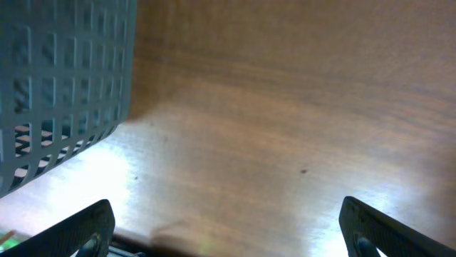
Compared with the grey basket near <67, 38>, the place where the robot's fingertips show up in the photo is lower.
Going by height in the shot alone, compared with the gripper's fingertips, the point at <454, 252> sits lower.
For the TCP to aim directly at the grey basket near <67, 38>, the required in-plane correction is 5.7 inches to the left and 2.2 inches up.
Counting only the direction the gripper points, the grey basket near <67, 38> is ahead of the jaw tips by 5.9 inches.
